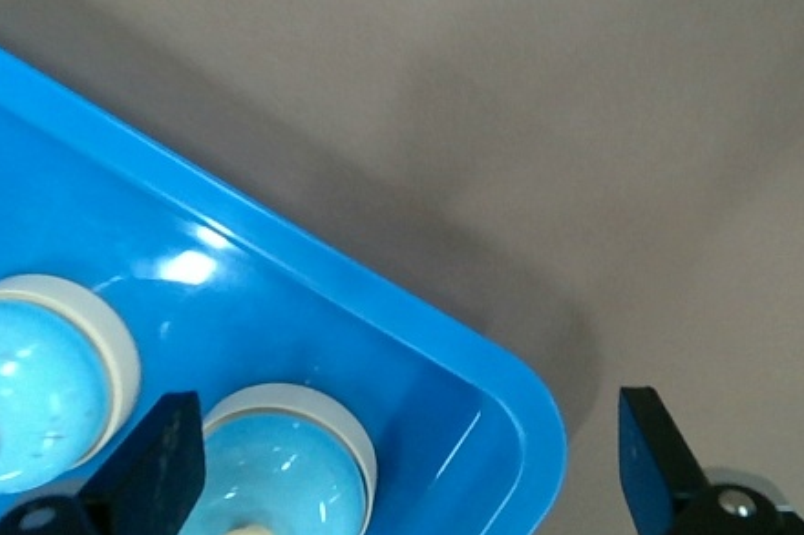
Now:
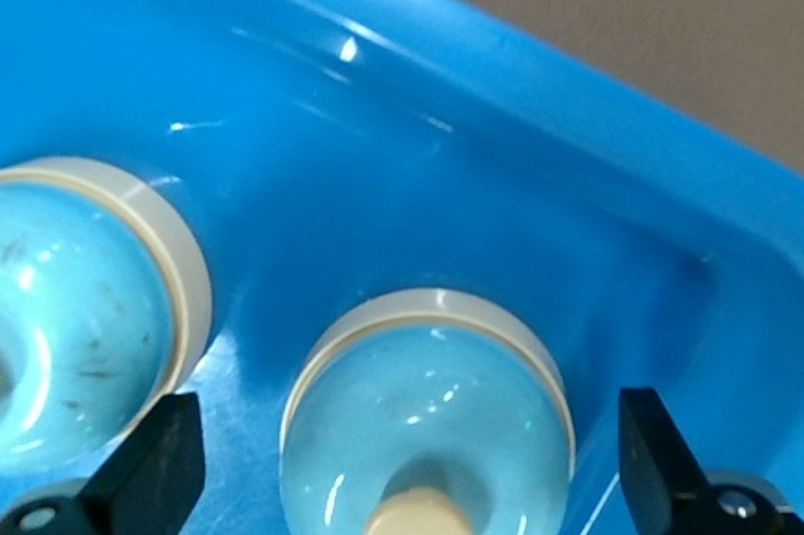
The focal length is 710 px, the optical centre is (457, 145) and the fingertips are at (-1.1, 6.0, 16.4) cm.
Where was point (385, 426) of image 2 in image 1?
[239, 482]
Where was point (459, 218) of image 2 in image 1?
[310, 339]
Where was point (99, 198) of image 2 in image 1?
[66, 314]
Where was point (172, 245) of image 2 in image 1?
[114, 344]
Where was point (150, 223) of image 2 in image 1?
[99, 330]
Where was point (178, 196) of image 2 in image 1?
[119, 307]
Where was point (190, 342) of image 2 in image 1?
[122, 410]
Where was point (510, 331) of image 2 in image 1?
[334, 420]
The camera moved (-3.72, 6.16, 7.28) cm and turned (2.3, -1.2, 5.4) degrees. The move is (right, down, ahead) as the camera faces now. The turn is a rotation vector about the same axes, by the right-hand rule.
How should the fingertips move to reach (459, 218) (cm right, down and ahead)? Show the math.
Same point in image 1: (310, 339)
Lens distortion: small
With the camera's turn undone = (310, 339) rotated by (-2.3, 1.2, -5.4) degrees = (344, 382)
Disparity in y = 382 - 218 = 164 px
Pixels from centre = 382 - 145 = 237 px
Depth = (focal length * move down - pixels from centre * move ahead) / disparity = (710 * 6.16 - 237 * 7.28) / 164 = (4373.6 - 1725.36) / 164 = 2648.24 / 164 = 16.1 cm
Right of the camera = (x - centre x) * depth / focal length = (459 - 457) * 16.1 / 710 = 0.0 cm
Down from the camera = (y - centre y) * depth / focal length = (218 - 145) * 16.1 / 710 = 1.7 cm
Offset = (right, down, depth) - fingertips = (0.0, 1.7, 16.1) - (-1.1, 6.0, 16.4) = (1.1, -4.3, -0.3) cm
If I closed now, would that point be between the fingertips? no
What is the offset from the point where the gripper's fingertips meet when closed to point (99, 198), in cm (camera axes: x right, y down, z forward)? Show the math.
Same point in image 1: (66, 314)
Lens distortion: small
With the camera's turn undone = (66, 314) rotated by (-2.3, 1.2, -5.4) degrees = (100, 378)
Disparity in y = 378 - 198 = 180 px
Pixels from centre = 378 - 145 = 233 px
Depth = (focal length * move down - pixels from centre * move ahead) / disparity = (710 * 6.16 - 233 * 7.28) / 180 = (4373.6 - 1696.24) / 180 = 2677.36 / 180 = 14.9 cm
Right of the camera = (x - centre x) * depth / focal length = (99 - 457) * 14.9 / 710 = -7.5 cm
Down from the camera = (y - centre y) * depth / focal length = (198 - 145) * 14.9 / 710 = 1.1 cm
Offset = (right, down, depth) - fingertips = (-7.5, 1.1, 14.9) - (-1.1, 6.0, 16.4) = (-6.4, -4.9, -1.5) cm
If I closed now, would that point be between the fingertips? no
